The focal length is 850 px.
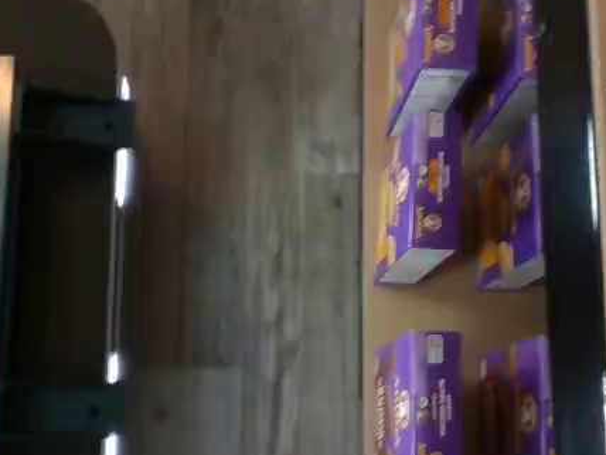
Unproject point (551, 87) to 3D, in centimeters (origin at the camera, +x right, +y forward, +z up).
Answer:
(11.5, 40.2, 6.5)

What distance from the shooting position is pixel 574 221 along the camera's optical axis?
1.213 feet

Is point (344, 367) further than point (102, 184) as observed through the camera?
Yes

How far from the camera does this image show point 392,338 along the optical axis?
38.36 inches

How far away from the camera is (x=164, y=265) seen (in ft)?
3.451

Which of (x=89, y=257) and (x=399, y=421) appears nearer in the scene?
(x=89, y=257)

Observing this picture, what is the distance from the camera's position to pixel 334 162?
1.102 meters

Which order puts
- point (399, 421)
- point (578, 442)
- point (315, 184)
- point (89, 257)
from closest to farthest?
point (578, 442) < point (89, 257) < point (399, 421) < point (315, 184)

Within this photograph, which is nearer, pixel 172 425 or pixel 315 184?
pixel 172 425

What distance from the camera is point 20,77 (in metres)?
0.690

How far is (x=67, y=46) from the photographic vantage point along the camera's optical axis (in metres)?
0.763

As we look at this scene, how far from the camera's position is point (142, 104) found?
110.3cm

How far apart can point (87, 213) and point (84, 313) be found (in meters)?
0.087

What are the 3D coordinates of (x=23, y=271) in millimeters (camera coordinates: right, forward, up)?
(-235, 709, -37)

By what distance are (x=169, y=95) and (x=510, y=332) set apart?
519 mm

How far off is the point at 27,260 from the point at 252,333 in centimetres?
38.4

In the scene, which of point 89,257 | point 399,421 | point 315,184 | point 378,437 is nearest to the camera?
point 89,257

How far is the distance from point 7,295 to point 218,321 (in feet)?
1.325

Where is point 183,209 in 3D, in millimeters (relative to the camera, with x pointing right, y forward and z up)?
(-151, 1072, 23)

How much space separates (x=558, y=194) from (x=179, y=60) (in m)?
0.812

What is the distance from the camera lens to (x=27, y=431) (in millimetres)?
642

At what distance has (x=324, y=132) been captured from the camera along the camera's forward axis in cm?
111.1

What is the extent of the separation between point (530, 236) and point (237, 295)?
0.379m
